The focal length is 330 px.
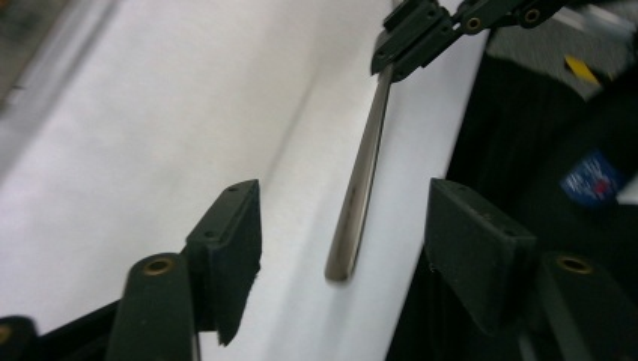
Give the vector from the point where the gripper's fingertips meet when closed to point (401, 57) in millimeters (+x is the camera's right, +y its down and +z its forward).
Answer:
(32, -69, 53)

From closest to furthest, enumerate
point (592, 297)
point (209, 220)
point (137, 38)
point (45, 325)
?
point (592, 297), point (209, 220), point (45, 325), point (137, 38)

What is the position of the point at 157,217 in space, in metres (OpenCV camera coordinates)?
(-0.093, 0.022, 0.189)

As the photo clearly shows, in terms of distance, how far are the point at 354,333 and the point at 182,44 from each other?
0.690 ft

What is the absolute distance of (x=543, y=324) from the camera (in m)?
0.062

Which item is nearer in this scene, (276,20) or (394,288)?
(394,288)

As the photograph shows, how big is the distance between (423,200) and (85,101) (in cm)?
21.9

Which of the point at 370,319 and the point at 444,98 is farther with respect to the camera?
the point at 444,98

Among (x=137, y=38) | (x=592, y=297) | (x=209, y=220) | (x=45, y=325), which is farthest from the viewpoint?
(x=137, y=38)

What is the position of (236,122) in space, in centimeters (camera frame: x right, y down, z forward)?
(-5.1, -3.6, 20.6)

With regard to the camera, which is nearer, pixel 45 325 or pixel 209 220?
pixel 209 220

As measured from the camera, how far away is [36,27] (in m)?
0.187

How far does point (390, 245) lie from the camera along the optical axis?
0.205 meters

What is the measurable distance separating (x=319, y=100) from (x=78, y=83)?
0.486 feet

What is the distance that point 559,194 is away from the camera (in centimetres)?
24.2

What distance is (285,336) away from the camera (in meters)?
0.186

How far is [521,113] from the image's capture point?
0.868 ft

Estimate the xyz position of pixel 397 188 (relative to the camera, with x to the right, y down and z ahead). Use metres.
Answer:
(0.052, 0.006, 0.212)

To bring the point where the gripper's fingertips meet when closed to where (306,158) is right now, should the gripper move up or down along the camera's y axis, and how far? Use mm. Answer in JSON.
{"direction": "up", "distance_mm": 20}

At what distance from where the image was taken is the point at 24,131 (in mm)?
187

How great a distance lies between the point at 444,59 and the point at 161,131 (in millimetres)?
199

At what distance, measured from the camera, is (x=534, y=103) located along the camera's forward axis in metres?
0.270

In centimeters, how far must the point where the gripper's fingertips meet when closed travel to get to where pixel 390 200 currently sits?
10.4

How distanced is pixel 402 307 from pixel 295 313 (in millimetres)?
65

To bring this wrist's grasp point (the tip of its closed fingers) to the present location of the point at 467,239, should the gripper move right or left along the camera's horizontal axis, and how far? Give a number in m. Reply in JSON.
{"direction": "right", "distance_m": 0.027}

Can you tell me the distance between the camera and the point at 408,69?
166 millimetres

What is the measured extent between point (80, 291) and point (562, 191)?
1.063 ft
